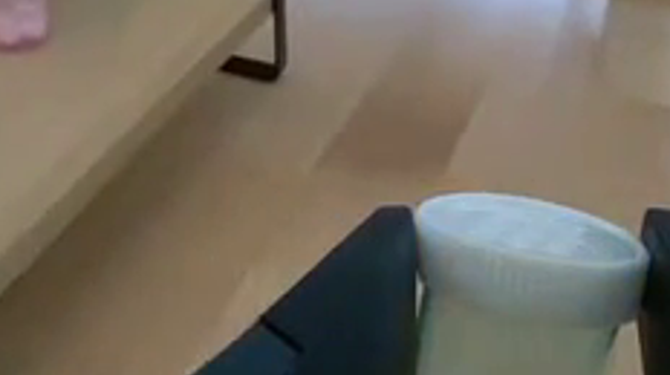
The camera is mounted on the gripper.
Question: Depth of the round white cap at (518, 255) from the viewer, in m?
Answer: About 0.091 metres from the camera.

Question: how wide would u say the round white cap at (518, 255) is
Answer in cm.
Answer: I'd put it at 2.3 centimetres.

